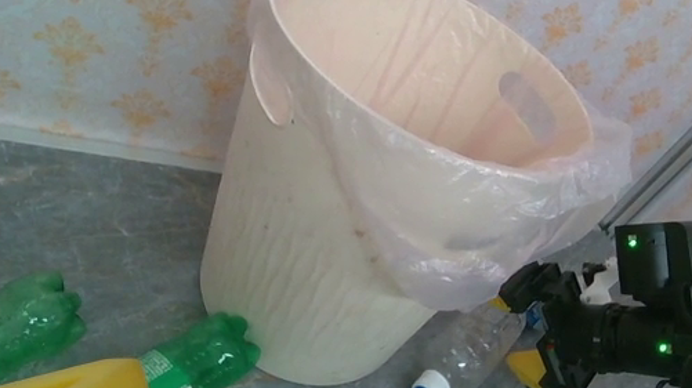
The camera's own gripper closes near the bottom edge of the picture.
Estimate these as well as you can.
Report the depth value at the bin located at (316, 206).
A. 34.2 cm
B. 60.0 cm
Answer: A.
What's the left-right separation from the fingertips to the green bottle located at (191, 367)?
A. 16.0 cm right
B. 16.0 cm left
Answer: B.
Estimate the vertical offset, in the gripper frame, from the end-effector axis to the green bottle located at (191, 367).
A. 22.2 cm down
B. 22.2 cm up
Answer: A.
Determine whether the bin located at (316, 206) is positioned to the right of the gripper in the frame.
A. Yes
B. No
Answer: B.
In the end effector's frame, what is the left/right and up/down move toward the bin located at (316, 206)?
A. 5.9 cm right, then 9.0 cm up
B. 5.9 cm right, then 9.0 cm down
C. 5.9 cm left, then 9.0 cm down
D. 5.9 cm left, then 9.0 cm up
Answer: C.
